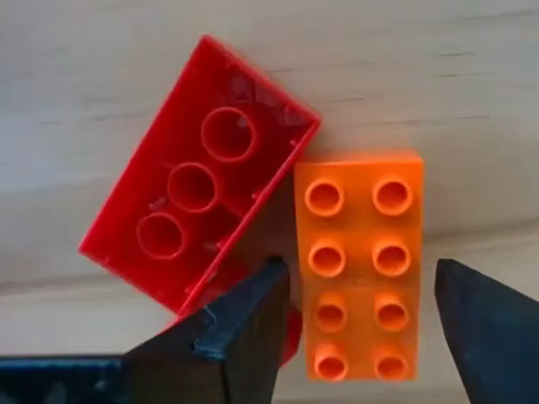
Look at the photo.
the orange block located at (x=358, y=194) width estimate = 0.029 meters
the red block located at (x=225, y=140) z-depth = 0.098 meters
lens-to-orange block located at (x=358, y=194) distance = 0.091 meters
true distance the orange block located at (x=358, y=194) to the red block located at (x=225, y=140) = 0.036 meters
